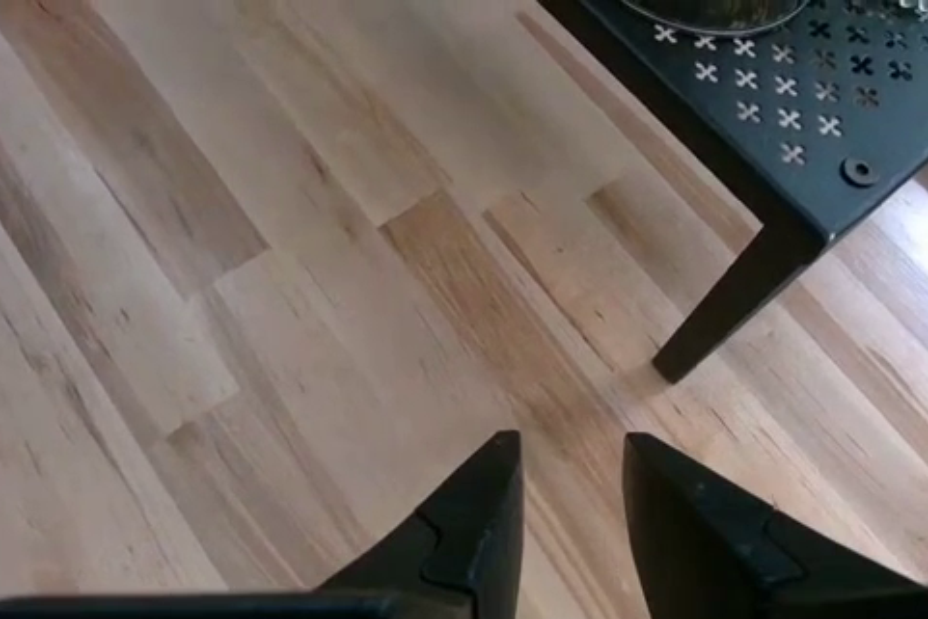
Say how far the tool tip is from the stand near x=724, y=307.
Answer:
Around 12.3 centimetres
